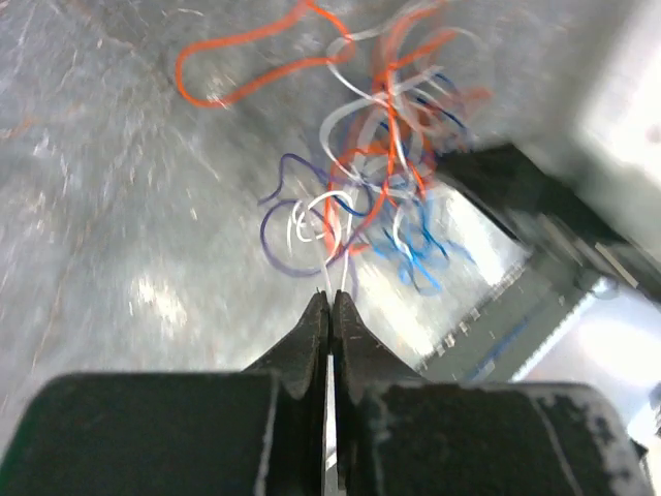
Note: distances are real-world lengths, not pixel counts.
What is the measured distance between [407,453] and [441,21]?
0.264 meters

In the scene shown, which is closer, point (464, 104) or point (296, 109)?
point (296, 109)

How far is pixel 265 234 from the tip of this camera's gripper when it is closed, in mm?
95

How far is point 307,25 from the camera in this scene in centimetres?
20.4

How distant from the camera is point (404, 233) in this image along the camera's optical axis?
0.920ft

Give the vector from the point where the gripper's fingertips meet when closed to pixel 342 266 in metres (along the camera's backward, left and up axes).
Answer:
(-0.115, -0.006, 0.008)

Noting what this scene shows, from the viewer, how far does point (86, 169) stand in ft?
0.589

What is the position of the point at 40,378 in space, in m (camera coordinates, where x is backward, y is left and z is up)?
(-0.199, 0.147, -0.064)

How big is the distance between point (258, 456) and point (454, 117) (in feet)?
0.891

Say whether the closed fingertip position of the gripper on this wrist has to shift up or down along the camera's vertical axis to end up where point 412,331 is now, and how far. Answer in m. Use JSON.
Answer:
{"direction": "down", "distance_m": 0.045}

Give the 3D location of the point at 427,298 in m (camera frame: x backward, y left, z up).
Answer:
(-0.313, -0.070, -0.038)

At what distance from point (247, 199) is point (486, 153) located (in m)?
0.126

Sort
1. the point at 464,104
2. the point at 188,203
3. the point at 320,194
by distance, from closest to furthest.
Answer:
the point at 188,203, the point at 320,194, the point at 464,104

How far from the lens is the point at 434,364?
13.50 inches

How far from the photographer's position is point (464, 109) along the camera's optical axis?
270 mm

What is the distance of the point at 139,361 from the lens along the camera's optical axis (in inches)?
8.67

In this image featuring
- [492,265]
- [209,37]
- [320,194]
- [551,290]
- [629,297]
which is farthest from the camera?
[629,297]

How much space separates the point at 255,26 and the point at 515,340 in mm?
348

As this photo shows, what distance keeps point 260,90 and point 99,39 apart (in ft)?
0.234

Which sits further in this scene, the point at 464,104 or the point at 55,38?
the point at 464,104

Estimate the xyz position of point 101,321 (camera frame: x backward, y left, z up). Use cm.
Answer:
(-20.4, 12.0, -3.7)

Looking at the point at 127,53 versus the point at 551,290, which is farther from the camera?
the point at 551,290

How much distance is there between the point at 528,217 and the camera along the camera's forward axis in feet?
0.507

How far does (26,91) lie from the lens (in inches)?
6.35

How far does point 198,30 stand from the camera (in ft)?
0.599

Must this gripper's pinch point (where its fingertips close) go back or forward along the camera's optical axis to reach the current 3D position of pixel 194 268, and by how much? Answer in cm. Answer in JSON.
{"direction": "forward", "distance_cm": 6.9}

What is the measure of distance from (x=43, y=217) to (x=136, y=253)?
4.2 centimetres
